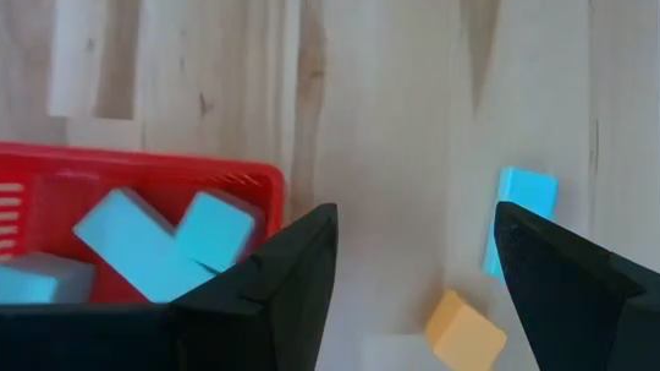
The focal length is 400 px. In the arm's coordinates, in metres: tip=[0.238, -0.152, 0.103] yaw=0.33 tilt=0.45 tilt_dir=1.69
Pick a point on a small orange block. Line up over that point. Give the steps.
Small orange block: at (465, 338)
Spot straight below the gripper: (384, 206)
Offset right in the picture ~ 0.039 m
Offset up in the picture ~ -0.065 m
Picture right, in the arm's axes = (cos(yaw), sin(yaw)) = (cos(0.33), sin(0.33)) = (0.946, 0.324)
Picture up, in the arm's axes = (-sin(yaw), cos(yaw)) = (-0.324, 0.946)
Move = offset right * picture right + offset up * picture up = 0.039 * (0.946, 0.324) + (-0.065) * (-0.324, 0.946) = (0.058, -0.049) m
Target = tip + move = (0.238, -0.152) + (0.058, -0.049) = (0.296, -0.201) m
Length of the move = sqrt(0.058**2 + (-0.049)**2) = 0.076 m
Lined up before the move (within 0.02 m)? 0.076 >= 0.02, so no
